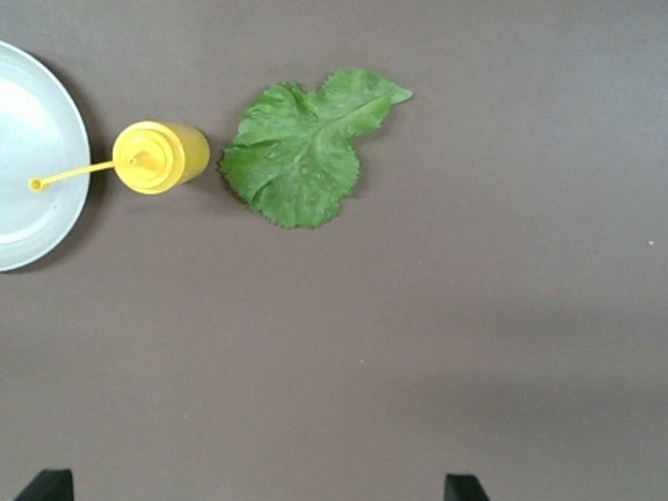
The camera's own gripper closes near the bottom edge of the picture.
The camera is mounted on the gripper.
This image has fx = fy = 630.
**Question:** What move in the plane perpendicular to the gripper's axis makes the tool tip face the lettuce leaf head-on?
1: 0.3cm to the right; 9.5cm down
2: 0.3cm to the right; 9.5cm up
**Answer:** 2: 0.3cm to the right; 9.5cm up

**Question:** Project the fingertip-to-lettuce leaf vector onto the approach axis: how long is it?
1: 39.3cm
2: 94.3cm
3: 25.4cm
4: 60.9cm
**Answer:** 1: 39.3cm

